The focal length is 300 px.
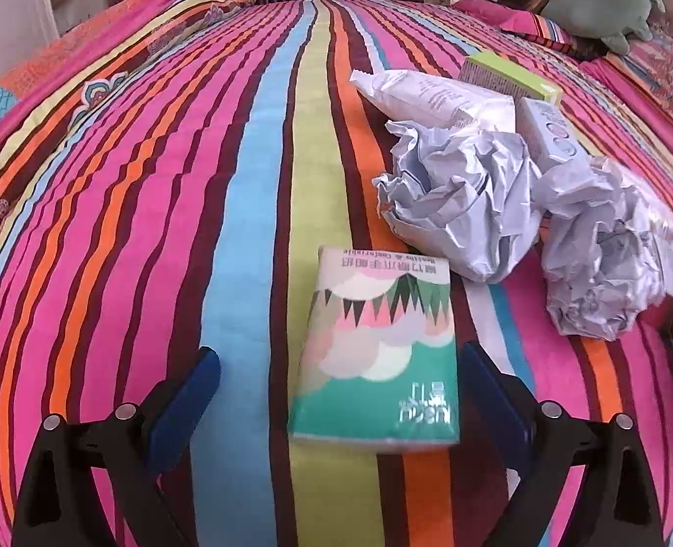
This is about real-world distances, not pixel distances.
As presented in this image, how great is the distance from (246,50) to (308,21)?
24.6 centimetres

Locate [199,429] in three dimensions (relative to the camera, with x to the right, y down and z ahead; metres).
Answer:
(-0.052, 0.059, 0.095)

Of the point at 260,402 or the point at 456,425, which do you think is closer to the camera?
the point at 456,425

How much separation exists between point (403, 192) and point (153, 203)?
0.15m

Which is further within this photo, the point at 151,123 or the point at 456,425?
the point at 151,123

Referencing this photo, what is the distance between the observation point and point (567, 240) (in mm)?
93

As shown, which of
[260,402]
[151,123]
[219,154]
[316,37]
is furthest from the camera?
[316,37]

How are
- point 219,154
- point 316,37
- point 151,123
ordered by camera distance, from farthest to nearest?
point 316,37 → point 151,123 → point 219,154

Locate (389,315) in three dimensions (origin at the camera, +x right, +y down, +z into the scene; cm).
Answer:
(1.7, 1.3, 9.5)

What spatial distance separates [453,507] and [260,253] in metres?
0.14

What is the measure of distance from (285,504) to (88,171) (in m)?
0.29

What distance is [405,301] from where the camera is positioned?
0.321 feet

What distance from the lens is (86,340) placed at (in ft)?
0.37

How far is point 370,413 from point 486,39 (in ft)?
2.41

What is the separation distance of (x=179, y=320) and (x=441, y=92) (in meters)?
0.18

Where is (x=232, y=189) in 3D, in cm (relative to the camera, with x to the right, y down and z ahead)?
(-6.1, -4.9, 16.4)

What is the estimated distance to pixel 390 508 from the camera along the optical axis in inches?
3.13

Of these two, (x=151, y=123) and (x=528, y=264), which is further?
(x=151, y=123)

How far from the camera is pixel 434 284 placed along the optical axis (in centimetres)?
10.3

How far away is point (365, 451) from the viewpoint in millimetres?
92

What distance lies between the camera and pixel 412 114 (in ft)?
0.52

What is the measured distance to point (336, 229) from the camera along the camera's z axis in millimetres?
145

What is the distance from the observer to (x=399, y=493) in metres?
0.08
